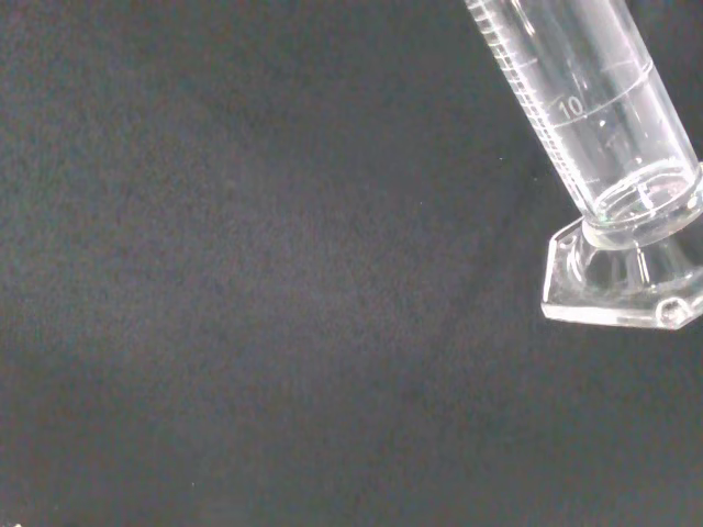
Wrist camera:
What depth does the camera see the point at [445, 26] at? 27.4 cm
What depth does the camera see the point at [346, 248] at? 30.4 cm
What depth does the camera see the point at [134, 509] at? 34.4 cm
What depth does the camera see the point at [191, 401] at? 32.6 cm
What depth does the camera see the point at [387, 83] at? 28.0 cm
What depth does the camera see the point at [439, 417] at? 33.9 cm
